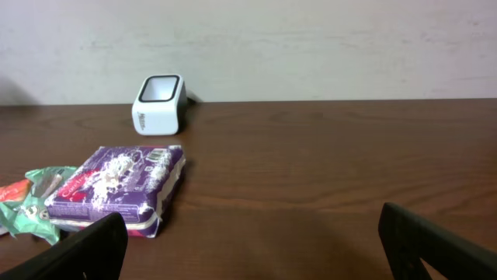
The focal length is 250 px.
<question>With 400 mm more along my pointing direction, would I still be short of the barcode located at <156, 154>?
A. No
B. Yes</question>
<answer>A.</answer>
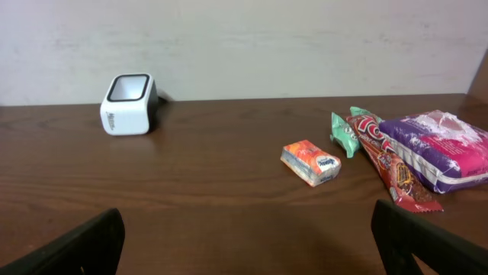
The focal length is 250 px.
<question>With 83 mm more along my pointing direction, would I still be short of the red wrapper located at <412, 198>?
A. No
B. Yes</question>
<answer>B.</answer>
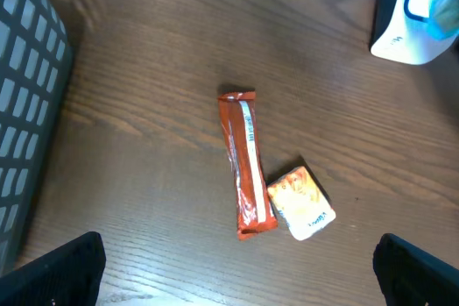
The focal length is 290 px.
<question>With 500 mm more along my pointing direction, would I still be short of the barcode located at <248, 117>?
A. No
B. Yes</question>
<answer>A.</answer>
